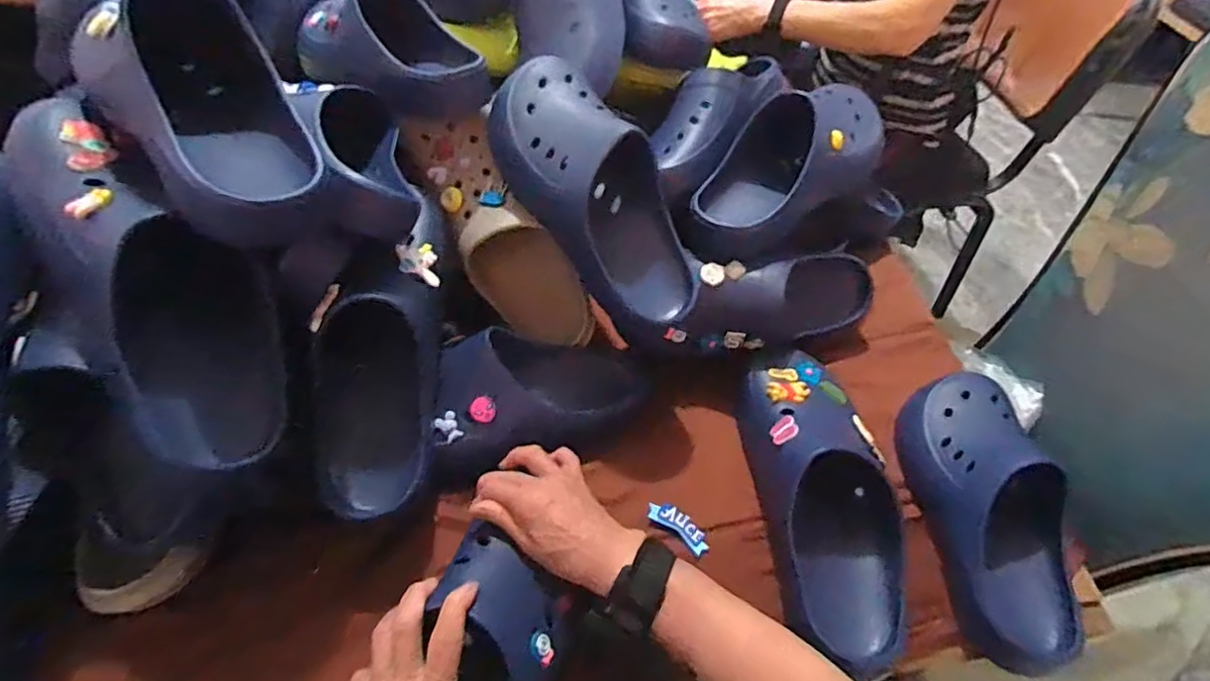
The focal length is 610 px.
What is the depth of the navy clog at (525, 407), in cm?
60.3
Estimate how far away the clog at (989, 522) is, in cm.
56.6
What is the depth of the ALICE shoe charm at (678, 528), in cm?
57.7
